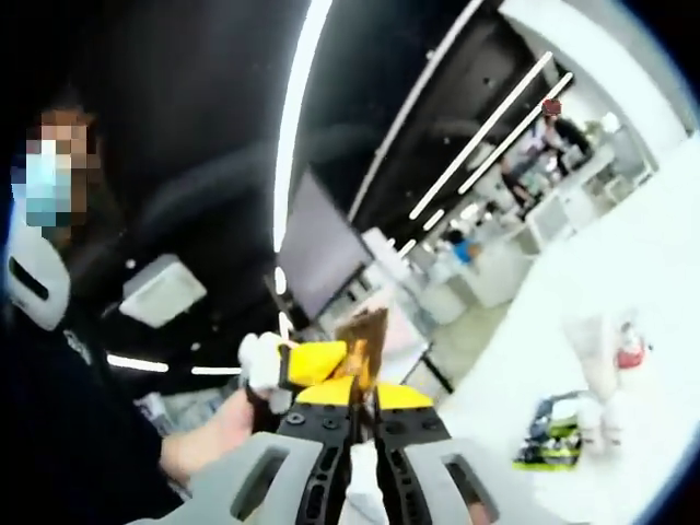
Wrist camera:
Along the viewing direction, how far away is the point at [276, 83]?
1.43m
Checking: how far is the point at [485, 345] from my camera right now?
2.10m
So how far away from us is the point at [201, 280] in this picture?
2.69m
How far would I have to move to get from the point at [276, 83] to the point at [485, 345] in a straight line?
3.24m
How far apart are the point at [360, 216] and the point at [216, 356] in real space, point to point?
4.38m
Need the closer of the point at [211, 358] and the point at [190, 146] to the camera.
The point at [190, 146]
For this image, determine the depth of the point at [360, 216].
4.30m
